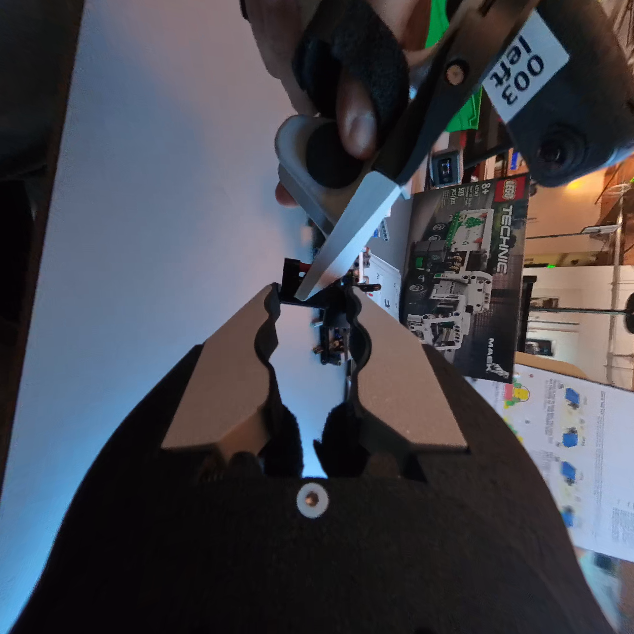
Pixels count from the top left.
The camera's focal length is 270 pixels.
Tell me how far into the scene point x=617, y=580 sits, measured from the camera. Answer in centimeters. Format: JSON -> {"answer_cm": 433.0}
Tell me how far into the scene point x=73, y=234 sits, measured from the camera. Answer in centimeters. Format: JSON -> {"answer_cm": 13.2}
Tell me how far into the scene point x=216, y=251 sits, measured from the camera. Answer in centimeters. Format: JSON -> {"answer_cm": 19.6}
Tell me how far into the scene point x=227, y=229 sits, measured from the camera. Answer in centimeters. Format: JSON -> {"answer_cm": 20.2}
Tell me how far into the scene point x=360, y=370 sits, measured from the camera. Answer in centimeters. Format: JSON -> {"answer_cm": 8.6}
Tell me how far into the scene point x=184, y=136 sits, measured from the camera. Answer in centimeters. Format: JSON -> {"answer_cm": 17.1}
